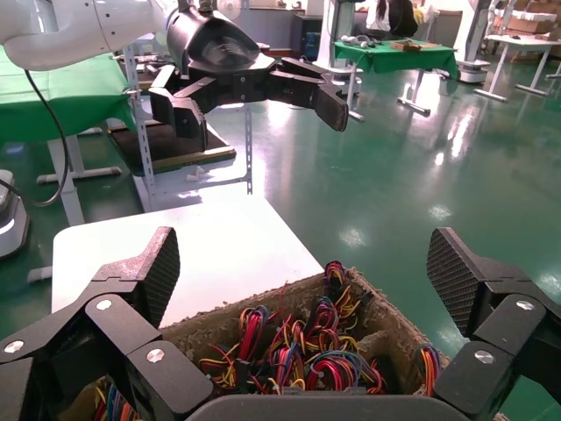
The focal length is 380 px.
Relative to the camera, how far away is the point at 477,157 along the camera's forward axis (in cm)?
279.6

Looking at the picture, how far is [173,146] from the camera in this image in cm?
186.9

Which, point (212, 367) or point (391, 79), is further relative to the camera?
point (391, 79)

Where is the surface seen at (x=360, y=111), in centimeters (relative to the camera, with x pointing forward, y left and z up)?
(364.1, -76.0, 93.5)

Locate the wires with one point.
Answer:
[307,352]

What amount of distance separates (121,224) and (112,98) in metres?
0.602

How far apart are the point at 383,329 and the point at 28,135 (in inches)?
55.47

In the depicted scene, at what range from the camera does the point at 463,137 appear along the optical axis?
3.106 metres

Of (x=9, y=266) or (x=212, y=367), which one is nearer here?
(x=212, y=367)

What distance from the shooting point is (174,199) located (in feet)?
5.803

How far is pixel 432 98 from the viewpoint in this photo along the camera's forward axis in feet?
13.050

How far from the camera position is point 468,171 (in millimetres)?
2626

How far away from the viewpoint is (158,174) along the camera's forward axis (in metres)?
1.731

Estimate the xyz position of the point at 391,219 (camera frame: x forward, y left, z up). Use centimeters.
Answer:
(215.9, -62.4, -5.2)

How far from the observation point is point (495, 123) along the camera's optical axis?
3.373 meters

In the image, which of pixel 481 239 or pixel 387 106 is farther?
pixel 387 106

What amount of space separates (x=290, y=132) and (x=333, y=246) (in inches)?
59.16

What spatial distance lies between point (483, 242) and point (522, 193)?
66.7cm
